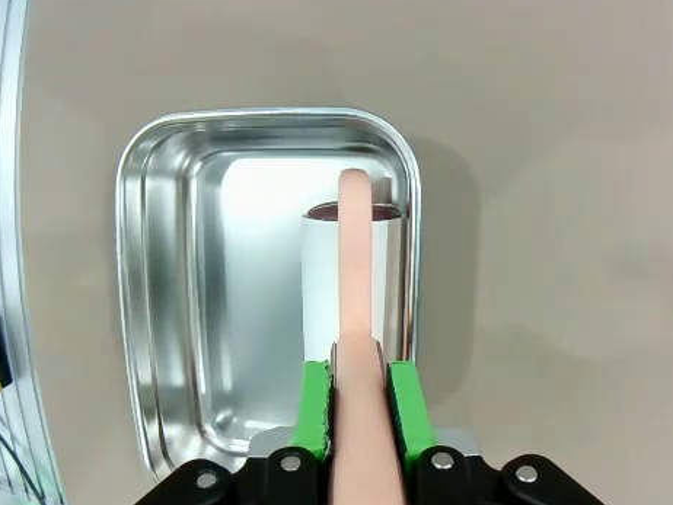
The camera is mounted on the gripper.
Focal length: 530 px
(1) the depth at the surface at x=624, y=332? Round it.
Solution: 24 cm from the camera.
(2) From this vantage point, how far off is the pan @ x=166, y=278? Round it.
Solution: Approximately 25 cm.
(3) Note to self: check how much farther the surface at x=657, y=6 is from the camera than the surface at x=351, y=412. Round it.
Solution: I'd say 8 cm.
(4) Estimate the camera's range to the surface at x=525, y=329. Round it.
Solution: Around 25 cm.
(5) Tell me the distance between the camera and the surface at x=637, y=224. Round it.
Solution: Its depth is about 23 cm.
(6) Compare the surface at x=133, y=432 with the surface at x=373, y=21: which one is closer to the camera?
Solution: That's the surface at x=373, y=21.
